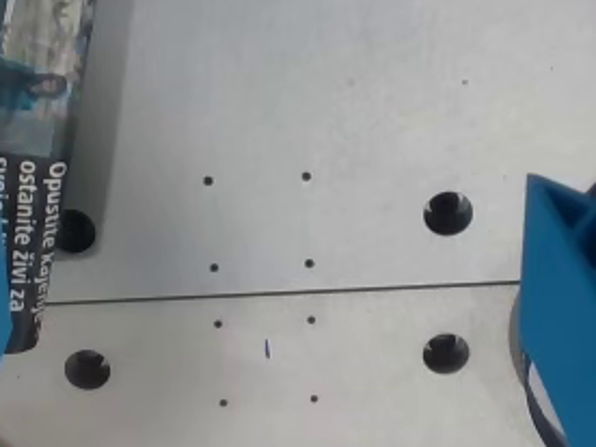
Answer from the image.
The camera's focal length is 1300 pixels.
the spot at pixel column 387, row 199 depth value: 48 cm
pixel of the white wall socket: can't see any white wall socket
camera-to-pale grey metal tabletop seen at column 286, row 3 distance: 45 cm
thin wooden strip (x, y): not visible
